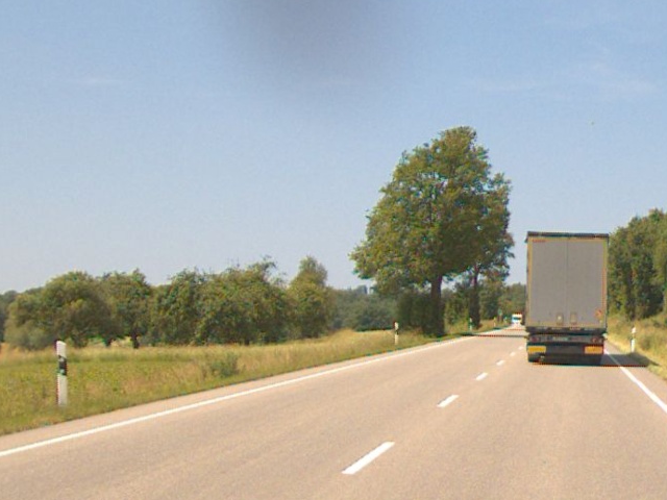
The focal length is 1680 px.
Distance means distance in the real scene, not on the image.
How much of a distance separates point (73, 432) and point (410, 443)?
4441 millimetres

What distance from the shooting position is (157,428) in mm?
22704

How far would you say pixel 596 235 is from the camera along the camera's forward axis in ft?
168

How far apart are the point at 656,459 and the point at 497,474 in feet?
7.64

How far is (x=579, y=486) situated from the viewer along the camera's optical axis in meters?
15.1

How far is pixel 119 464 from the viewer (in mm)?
17571

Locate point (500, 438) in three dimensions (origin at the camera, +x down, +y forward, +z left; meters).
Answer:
(2.25, 20.98, -2.07)

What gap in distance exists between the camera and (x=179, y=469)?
16963 mm

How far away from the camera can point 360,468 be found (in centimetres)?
1690

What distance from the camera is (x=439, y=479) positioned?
1575 centimetres

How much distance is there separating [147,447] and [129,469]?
2465 millimetres

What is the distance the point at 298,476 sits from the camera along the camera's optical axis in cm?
1617

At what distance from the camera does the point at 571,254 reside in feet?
169

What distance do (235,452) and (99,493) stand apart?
407 centimetres

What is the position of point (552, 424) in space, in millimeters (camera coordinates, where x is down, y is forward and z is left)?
(2377, 23841, -3104)

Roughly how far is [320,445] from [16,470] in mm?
4174

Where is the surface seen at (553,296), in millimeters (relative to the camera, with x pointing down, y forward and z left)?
(1361, 51456, -6715)

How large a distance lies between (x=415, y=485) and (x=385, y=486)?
28 centimetres
